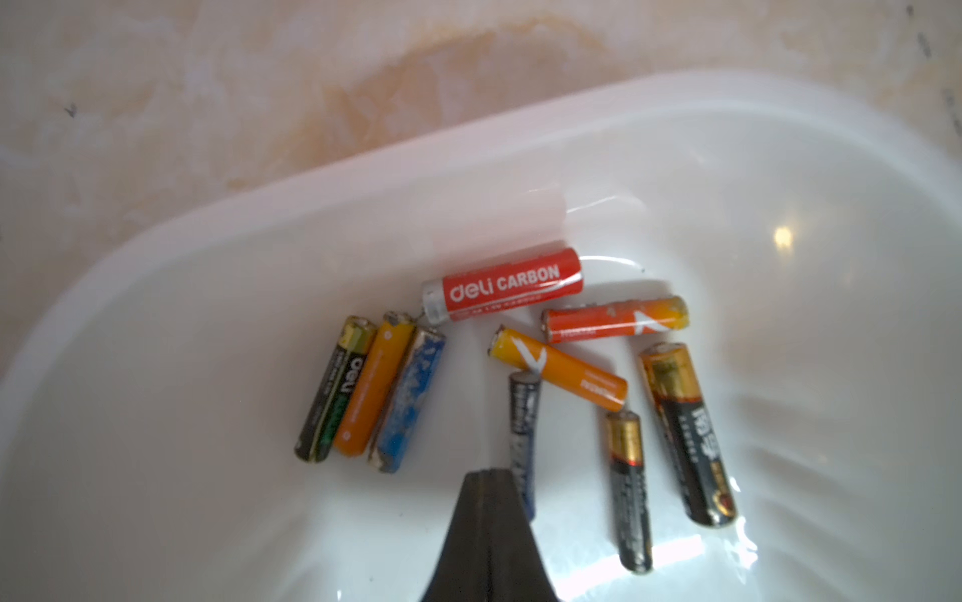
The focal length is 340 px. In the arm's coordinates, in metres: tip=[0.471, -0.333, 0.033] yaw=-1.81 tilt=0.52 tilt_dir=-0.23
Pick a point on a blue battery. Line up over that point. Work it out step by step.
Blue battery: at (419, 364)
Spot straight below the gripper: (486, 462)
Offset right in the image ~ -0.021 m
Offset up in the image ~ 0.031 m
Image right, in the arm's axes = (cos(yaw), sin(yaw)) = (cos(-1.81), sin(-1.81)) = (-0.237, -0.972)
Image up, in the arm's axes = (-sin(yaw), cos(yaw)) = (0.972, -0.237)
Move = offset right * image right + offset up * image up = -0.021 * (-0.237, -0.972) + 0.031 * (0.972, -0.237) = (0.035, 0.013) m
New position = tip + move = (0.471, -0.333) + (0.035, 0.013) = (0.506, -0.320) m
Distance to move = sqrt(0.035**2 + 0.013**2) = 0.037 m
Lined up to begin with (within 0.02 m)? 0.037 >= 0.02, so no
